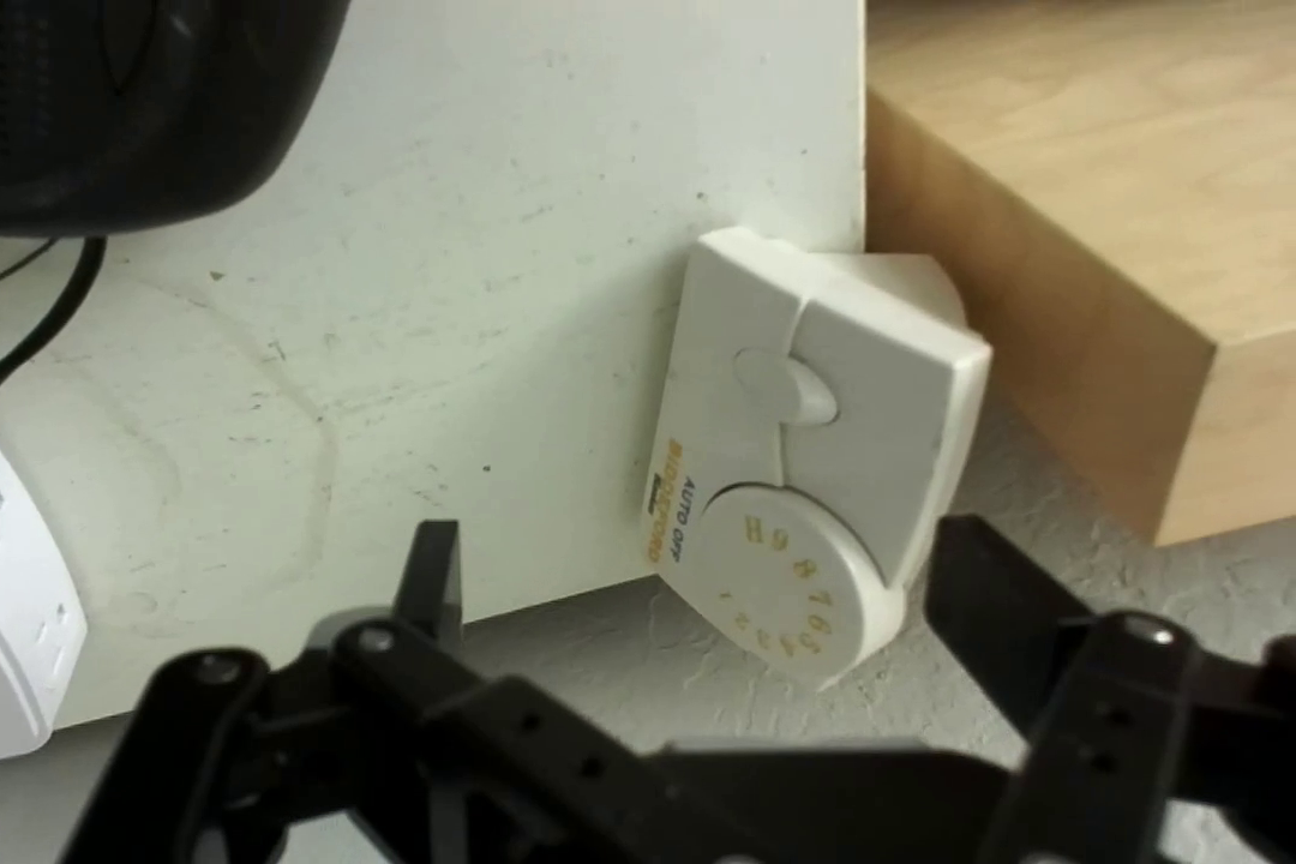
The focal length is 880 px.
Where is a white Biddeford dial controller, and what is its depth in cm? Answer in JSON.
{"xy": [822, 456], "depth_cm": 20.2}
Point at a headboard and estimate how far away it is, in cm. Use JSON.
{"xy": [1177, 204], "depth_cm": 17.6}
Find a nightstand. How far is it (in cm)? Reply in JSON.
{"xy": [483, 300], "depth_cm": 22.1}
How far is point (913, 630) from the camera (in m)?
0.310
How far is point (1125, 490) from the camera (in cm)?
17.8
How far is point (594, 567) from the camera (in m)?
0.291
